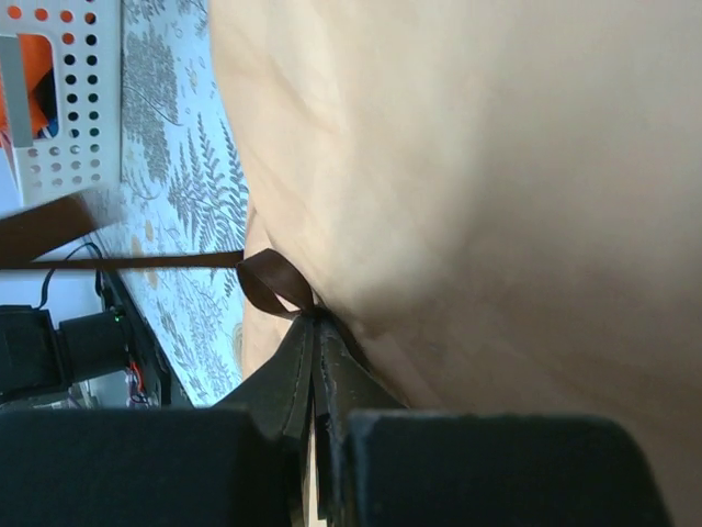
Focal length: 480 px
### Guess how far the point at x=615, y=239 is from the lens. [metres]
0.087 metres

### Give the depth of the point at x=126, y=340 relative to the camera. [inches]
17.5 inches

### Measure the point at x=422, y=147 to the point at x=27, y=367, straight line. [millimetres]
419 millimetres

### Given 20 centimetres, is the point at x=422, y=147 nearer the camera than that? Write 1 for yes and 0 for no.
1

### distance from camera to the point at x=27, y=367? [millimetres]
385 millimetres

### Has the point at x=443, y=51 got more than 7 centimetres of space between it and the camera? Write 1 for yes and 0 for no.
1

